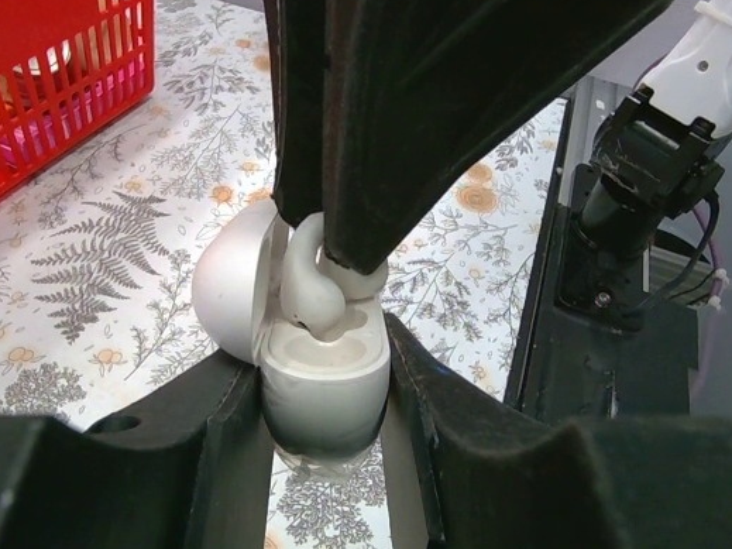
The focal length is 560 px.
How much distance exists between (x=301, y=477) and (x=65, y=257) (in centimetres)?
25.6

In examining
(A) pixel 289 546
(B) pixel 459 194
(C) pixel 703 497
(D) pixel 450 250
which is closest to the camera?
(C) pixel 703 497

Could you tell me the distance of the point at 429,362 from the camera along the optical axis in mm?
107

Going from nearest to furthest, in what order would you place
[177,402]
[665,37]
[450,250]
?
[177,402] → [450,250] → [665,37]

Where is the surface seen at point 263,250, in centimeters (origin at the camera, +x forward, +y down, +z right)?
(9.8, -0.4, -1.8)

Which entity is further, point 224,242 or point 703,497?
point 224,242

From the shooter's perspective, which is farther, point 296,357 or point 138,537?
point 296,357

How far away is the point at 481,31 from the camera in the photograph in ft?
0.313

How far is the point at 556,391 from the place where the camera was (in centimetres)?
41.3

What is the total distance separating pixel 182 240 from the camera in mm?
454

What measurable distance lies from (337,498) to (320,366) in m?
0.275

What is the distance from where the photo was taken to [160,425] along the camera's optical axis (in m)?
0.072

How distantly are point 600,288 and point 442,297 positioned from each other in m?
0.136

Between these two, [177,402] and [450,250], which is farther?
[450,250]

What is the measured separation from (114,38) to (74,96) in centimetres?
6.4

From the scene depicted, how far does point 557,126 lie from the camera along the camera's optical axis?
63.8cm

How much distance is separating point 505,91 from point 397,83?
0.084ft

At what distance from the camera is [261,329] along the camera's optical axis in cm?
10.1

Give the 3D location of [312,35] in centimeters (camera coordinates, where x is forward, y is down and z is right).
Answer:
(10.1, -4.5, -1.0)

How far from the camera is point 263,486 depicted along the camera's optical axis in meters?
0.103

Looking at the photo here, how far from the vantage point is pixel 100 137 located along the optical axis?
0.522 m

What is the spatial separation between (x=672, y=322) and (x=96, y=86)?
545 mm

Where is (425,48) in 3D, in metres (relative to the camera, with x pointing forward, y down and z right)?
(0.091, -0.037, 0.010)
